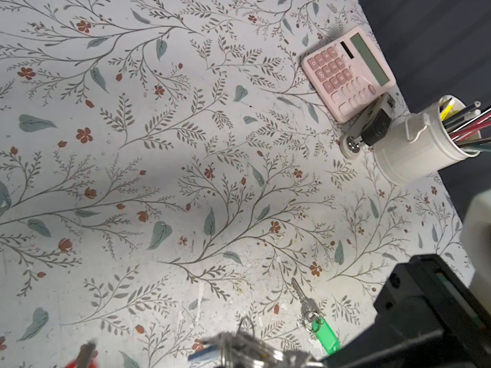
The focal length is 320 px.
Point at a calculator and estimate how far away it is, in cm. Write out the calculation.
Position in the image: (348, 71)
Opposite edges: (330, 42), (369, 104)
Size in the image = sqrt((369 - 330)^2 + (104 - 42)^2) = 73 px
Real size ≈ 11.8 cm
Distance from the camera = focal length * real size / size in the image = 320 * 11.8 / 73 = 51.7 cm
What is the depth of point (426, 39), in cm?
62.3
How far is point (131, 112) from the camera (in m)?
0.368
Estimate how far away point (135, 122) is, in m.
0.367
